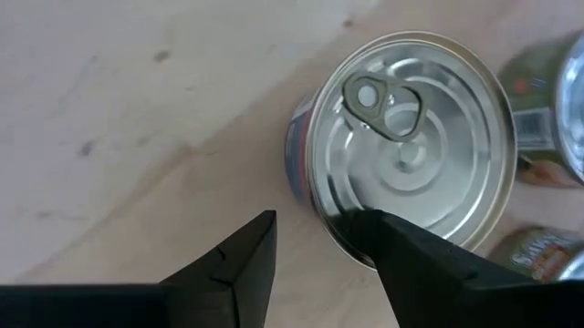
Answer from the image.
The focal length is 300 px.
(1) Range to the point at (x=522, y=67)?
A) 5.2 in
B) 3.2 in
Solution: A
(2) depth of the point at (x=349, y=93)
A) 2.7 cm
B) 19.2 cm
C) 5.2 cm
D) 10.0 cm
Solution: D
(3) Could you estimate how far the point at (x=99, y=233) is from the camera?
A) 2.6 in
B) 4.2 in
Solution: B
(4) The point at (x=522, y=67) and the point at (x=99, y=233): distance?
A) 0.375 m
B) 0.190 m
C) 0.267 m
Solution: B
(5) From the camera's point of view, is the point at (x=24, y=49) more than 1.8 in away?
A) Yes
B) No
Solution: A
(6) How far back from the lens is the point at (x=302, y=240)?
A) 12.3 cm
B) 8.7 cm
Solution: A
